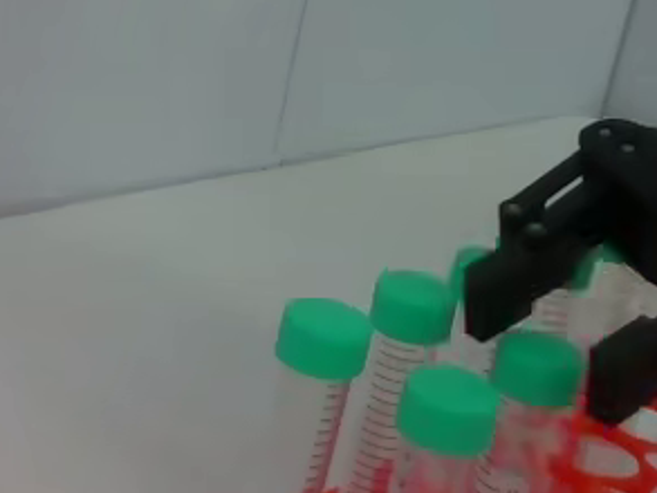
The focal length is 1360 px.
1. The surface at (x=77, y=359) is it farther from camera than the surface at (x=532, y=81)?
no
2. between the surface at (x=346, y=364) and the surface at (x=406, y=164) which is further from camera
the surface at (x=406, y=164)
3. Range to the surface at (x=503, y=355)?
312 millimetres
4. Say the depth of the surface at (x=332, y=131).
776 millimetres
